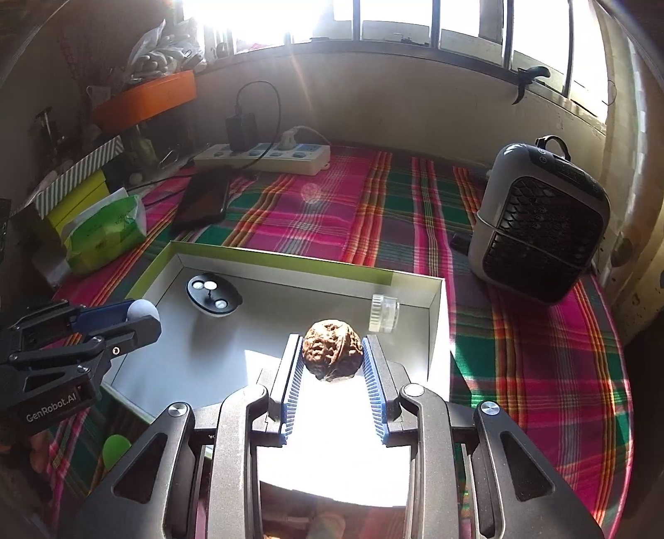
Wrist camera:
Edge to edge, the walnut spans one inch.
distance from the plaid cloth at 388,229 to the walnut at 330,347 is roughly seven inches
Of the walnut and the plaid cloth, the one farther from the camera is the plaid cloth.
